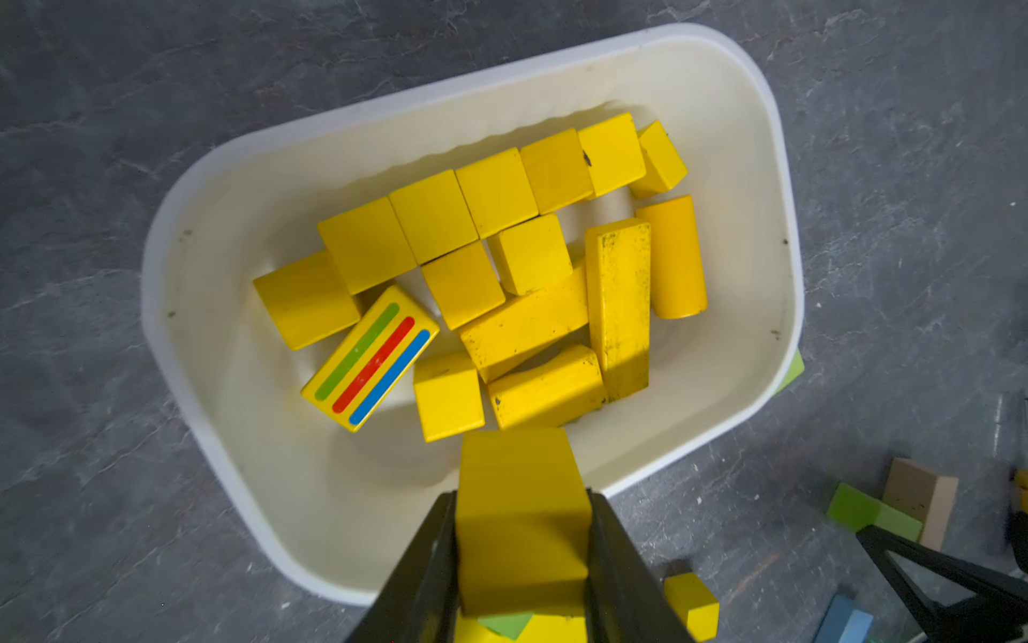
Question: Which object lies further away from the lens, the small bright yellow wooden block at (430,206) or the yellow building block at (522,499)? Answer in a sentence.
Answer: Of the small bright yellow wooden block at (430,206) and the yellow building block at (522,499), the more remote from the camera is the small bright yellow wooden block.

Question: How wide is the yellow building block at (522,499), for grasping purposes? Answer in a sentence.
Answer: From the image, the width of the yellow building block at (522,499) is estimated at 1.2 inches.

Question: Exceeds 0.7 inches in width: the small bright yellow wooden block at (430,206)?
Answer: Yes.

